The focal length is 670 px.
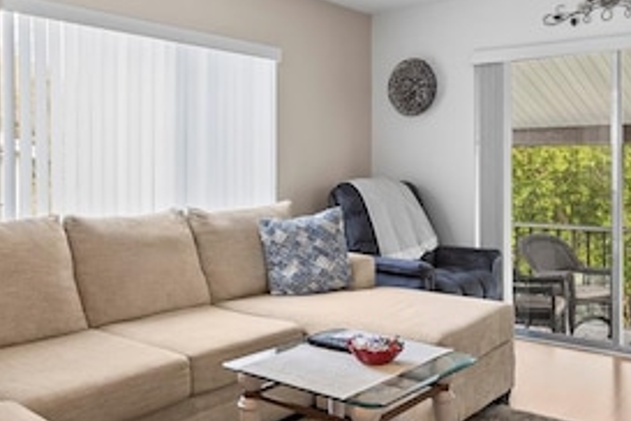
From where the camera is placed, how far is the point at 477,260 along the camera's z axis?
4.61 metres

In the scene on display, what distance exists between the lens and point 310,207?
5.01m

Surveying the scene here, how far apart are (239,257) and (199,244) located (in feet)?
0.77

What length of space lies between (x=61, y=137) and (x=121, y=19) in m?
0.73

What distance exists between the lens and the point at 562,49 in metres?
4.46

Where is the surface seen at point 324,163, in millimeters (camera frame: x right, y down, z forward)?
(75, -369, 5069)

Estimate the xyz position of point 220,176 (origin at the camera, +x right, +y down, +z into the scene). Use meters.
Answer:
(-0.60, -0.22, 4.29)

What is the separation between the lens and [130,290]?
3.17m

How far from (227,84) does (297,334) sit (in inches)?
75.2

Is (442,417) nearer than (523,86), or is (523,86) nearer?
(442,417)

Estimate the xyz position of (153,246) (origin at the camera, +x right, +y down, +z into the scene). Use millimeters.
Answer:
(-797, 170, 3341)

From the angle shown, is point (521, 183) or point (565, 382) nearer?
point (565, 382)

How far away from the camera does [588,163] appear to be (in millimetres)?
4545

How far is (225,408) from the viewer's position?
111 inches

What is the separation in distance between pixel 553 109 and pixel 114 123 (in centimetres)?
296

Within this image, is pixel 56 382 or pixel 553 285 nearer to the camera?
pixel 56 382

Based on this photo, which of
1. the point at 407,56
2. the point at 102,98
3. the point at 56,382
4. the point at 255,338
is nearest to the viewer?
the point at 56,382

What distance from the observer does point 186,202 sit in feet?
13.4

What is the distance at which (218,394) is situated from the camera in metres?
2.78

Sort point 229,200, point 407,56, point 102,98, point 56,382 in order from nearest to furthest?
point 56,382 → point 102,98 → point 229,200 → point 407,56

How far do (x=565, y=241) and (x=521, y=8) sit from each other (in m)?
1.67

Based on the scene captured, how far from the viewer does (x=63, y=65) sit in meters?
3.41

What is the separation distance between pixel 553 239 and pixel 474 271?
714mm
